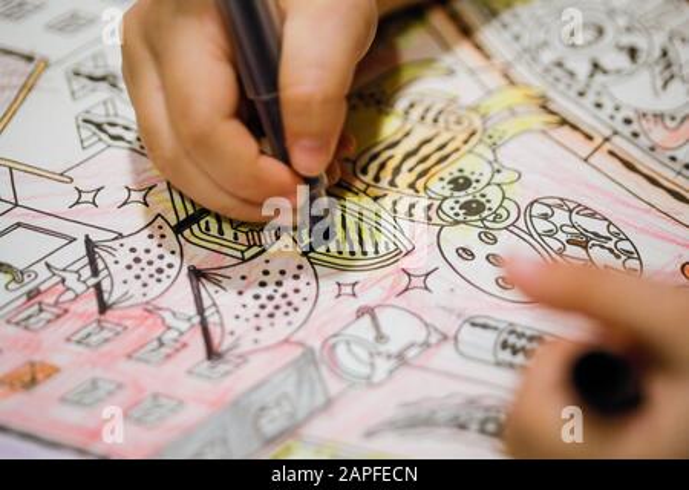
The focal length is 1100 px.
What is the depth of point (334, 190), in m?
0.236
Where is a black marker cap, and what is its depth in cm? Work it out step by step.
Location: (607, 383)
Opposite edges: (574, 362), (640, 403)
Size in pixels = sqrt((640 - 574)**2 + (403 - 362)**2) = 78 px
Physical size ~ 1.3 cm
Depth = focal length * physical size / size in pixels = 1100 * 1.3 / 78 = 18.3 cm
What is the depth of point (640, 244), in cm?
22.6
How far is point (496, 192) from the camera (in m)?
0.236
